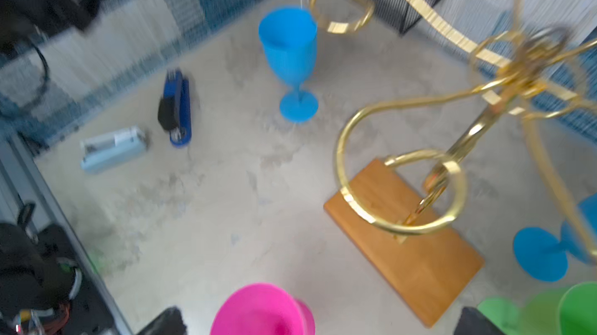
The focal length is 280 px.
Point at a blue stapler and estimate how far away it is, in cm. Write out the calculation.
Position in the image: (175, 111)
Opposite edges: (171, 70), (175, 146)
Size in pixels = √((175 − 171)² + (146 − 70)²) = 76 px
Actual size ≈ 14.2 cm
Distance = focal length × actual size / size in pixels = 280 × 14.2 / 76 = 52.3 cm
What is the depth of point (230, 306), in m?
0.26
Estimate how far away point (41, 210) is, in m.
0.47
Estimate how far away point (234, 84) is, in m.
0.57
